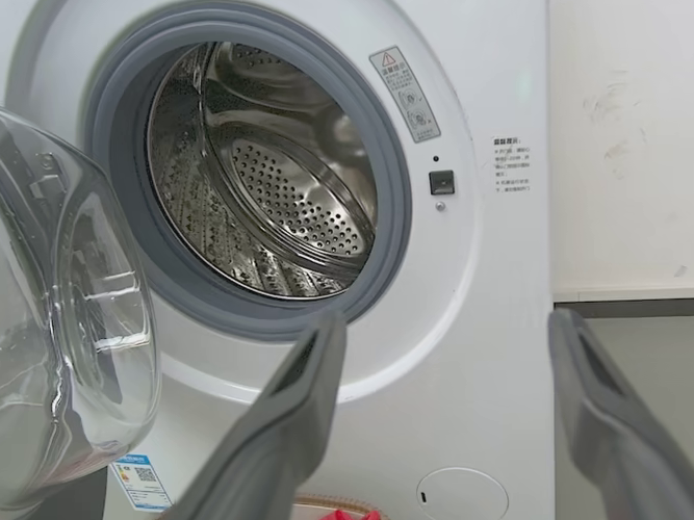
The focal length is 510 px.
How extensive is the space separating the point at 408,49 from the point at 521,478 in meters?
0.476

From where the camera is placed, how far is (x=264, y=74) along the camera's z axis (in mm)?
874

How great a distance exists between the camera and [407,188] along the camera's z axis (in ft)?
1.612

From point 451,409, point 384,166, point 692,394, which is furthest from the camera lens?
point 692,394

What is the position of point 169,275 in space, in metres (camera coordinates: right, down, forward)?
(-0.199, 0.018, 0.628)

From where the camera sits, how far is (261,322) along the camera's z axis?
1.986ft

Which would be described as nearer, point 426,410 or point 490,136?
point 490,136

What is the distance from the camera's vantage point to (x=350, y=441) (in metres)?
0.615

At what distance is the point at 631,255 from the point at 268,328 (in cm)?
79.1

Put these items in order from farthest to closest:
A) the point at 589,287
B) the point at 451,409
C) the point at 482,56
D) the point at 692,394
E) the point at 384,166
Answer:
the point at 589,287, the point at 692,394, the point at 451,409, the point at 384,166, the point at 482,56

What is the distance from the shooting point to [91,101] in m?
0.562

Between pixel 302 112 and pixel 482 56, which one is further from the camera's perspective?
pixel 302 112

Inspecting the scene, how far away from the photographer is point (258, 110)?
0.890 metres

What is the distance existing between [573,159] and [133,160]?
2.494ft

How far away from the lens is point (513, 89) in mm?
406

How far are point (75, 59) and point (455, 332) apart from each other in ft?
1.459

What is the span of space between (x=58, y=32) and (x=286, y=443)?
56.8 centimetres

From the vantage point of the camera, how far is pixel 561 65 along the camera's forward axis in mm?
904

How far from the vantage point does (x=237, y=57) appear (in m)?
0.884

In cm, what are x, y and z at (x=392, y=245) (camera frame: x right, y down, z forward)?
(4.5, -1.4, 51.6)

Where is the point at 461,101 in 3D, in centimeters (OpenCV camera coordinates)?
(9.3, -13.0, 42.4)

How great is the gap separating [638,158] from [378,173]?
27.26 inches

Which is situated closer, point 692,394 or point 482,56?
point 482,56
